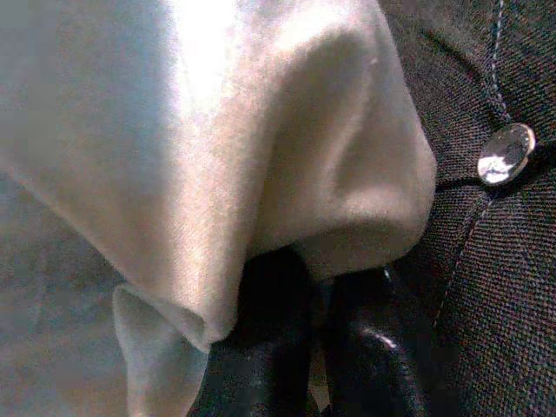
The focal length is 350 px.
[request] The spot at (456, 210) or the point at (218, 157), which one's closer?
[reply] the point at (218, 157)
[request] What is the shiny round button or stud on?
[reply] The dark woven fabric
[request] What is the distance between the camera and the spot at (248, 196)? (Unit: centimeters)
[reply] roughly 5.5 cm
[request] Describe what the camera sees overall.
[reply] A pale, soft cloth hangs in folds in front of the camera, with shiny black gripper fingers at the bottom. To the right is dark woven fabric with stitched seams and a shiny round button or stud.
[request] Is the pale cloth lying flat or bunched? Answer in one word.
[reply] Bunched
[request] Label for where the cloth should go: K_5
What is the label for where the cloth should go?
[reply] K_5
